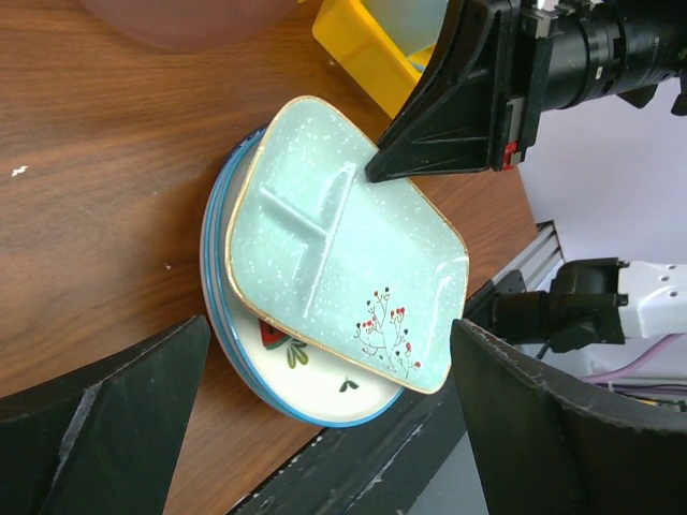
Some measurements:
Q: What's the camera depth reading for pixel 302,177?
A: Roughly 0.254 metres.
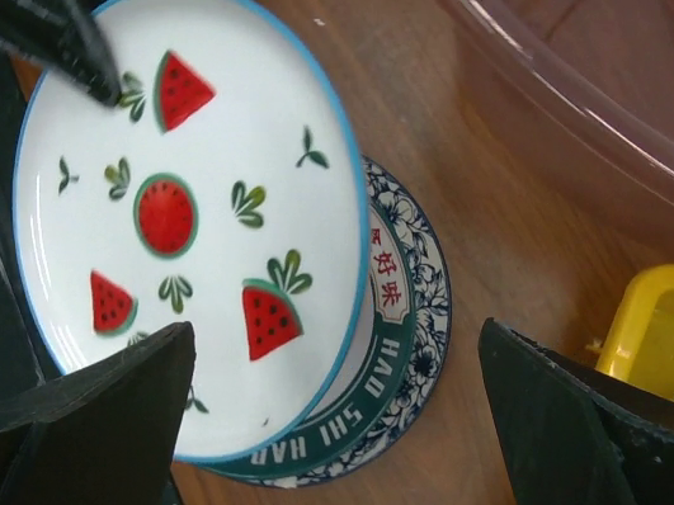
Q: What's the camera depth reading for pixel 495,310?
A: Roughly 0.304 metres.
